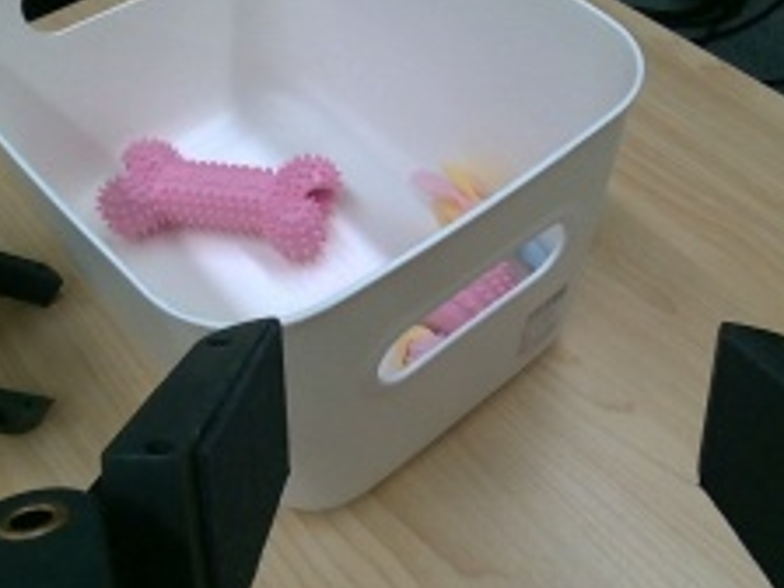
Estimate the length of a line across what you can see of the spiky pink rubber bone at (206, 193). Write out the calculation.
Physical size: about 11.4 cm
Opposite edges: (109, 179), (330, 212)
Size in pixels = sqrt((330 - 109)^2 + (212 - 179)^2) = 223 px
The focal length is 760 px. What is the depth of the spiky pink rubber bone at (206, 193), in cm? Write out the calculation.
Depth = focal length * physical size / size in pixels = 760 * 11.4 / 223 = 38.9 cm
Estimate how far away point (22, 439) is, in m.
0.336
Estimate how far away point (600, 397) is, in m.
0.346
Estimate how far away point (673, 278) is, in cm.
38.4
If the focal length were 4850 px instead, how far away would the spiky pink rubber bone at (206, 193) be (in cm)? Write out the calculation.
Depth = focal length * physical size / size in pixels = 4850 * 11.4 / 223 = 247.9 cm
